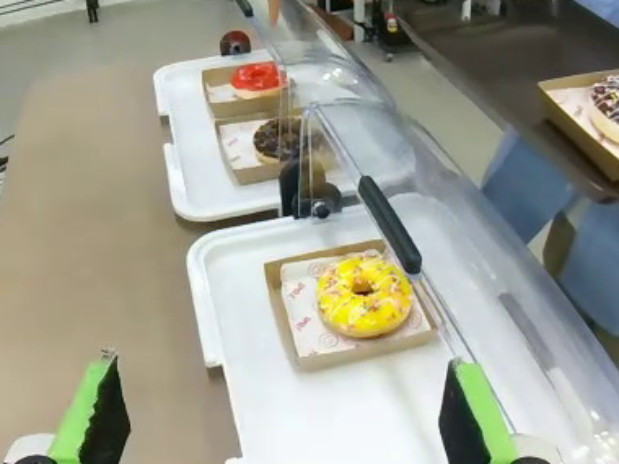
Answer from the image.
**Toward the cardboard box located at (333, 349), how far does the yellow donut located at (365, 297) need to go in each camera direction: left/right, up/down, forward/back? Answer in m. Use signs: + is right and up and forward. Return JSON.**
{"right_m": -0.032, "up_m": -0.047, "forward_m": -0.012}

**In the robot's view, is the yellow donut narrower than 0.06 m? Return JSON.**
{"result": false}

